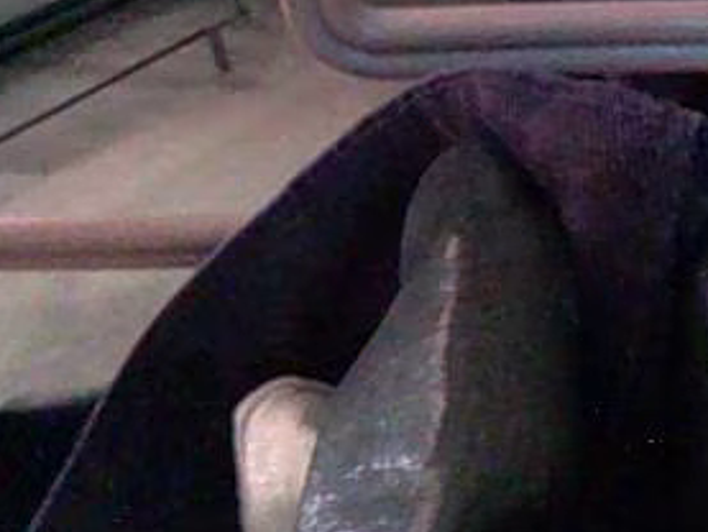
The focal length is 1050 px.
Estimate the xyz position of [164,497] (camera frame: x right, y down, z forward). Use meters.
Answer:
(-0.022, 0.027, 0.132)

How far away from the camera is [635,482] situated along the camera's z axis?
0.247 ft

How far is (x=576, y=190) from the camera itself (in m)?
0.077

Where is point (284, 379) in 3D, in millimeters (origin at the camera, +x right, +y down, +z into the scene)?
(-7, 12, 118)

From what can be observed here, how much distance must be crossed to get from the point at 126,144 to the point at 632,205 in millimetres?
993

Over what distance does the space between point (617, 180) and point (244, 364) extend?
0.060m

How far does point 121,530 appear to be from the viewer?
5.21 inches

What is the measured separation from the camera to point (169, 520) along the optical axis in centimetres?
13.3

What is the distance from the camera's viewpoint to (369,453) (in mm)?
63

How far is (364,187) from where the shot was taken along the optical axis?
0.351 feet

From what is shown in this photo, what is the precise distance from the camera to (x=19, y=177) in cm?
102.4

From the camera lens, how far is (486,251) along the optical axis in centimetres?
7.2

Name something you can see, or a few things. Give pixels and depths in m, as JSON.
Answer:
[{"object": "dark cloth", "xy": [573, 162], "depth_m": 0.078}]
